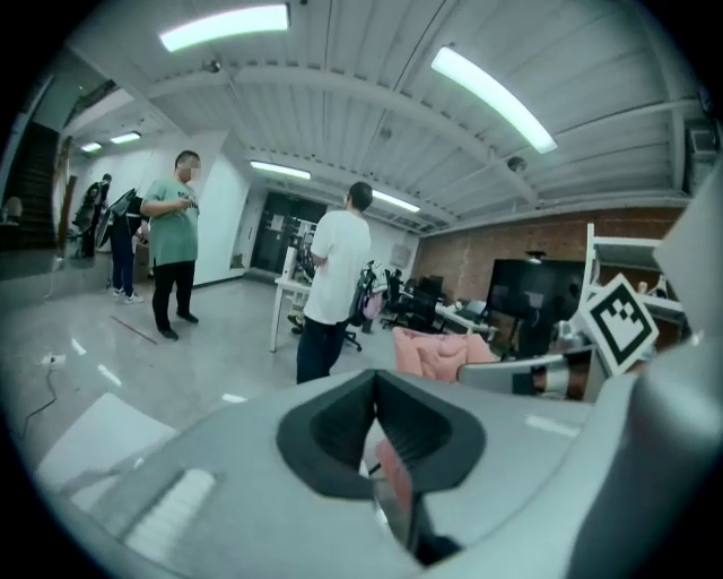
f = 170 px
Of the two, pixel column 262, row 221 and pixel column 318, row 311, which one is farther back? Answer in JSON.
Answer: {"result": "pixel column 262, row 221"}
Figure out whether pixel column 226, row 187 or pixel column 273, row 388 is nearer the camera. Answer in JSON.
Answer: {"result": "pixel column 273, row 388"}
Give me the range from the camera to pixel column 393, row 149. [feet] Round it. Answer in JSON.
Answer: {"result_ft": 7}
